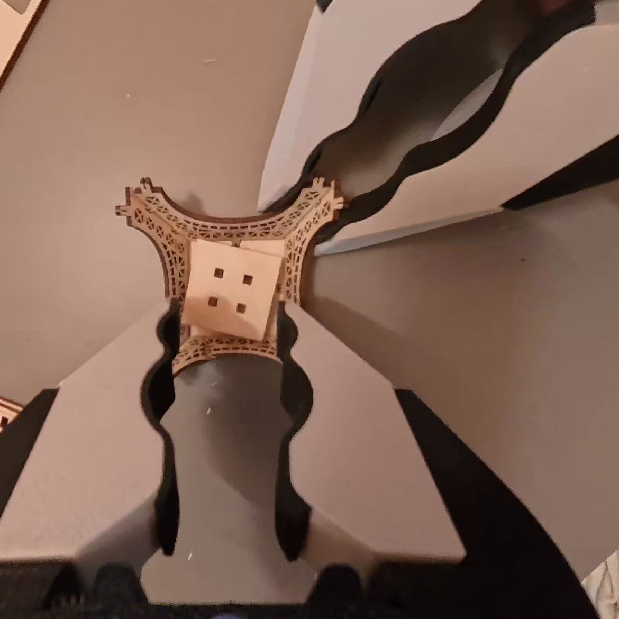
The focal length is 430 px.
Operator: What depth would a depth sensor at the camera report for the surface at (115, 139)? Round it.
Robot: About 0.16 m
Operator: What depth would a depth sensor at the camera report for the surface at (240, 170)? Round it.
Robot: About 0.16 m
Operator: What depth would a depth sensor at the camera report for the surface at (228, 246)? Round it.
Robot: About 0.16 m
Operator: What depth would a depth sensor at the camera report for the surface at (129, 126)? Round it.
Robot: About 0.16 m
